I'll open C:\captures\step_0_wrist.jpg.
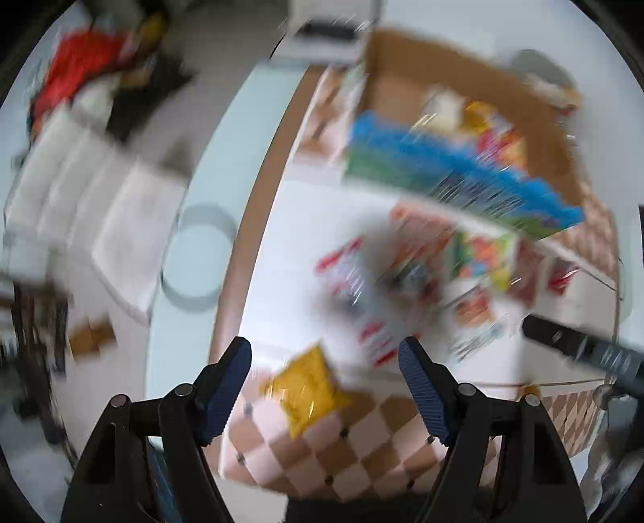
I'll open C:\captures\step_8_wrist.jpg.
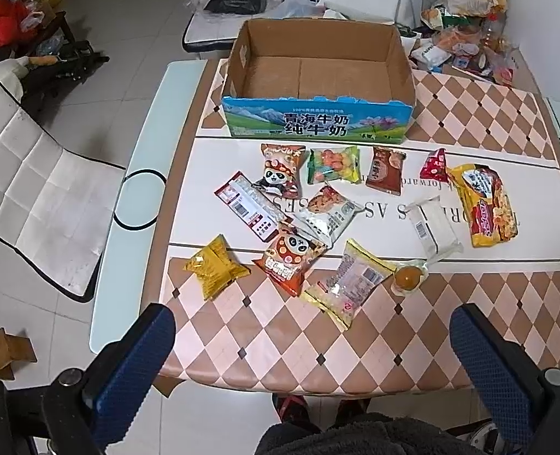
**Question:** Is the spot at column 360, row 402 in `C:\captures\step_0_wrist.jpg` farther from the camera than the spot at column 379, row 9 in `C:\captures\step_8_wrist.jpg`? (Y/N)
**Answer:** N.

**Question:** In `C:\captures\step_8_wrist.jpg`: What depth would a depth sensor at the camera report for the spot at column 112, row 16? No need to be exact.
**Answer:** 1.96 m.

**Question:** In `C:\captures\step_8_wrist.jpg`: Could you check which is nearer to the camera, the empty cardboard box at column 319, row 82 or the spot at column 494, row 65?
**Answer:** The empty cardboard box at column 319, row 82.

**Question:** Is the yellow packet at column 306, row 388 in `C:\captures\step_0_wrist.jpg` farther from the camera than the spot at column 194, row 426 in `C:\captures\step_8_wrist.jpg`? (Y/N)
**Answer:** N.

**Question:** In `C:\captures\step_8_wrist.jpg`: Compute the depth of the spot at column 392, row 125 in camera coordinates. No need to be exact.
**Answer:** 0.50 m.

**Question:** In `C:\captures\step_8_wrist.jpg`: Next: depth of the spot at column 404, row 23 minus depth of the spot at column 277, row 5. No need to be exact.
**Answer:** -0.18 m.

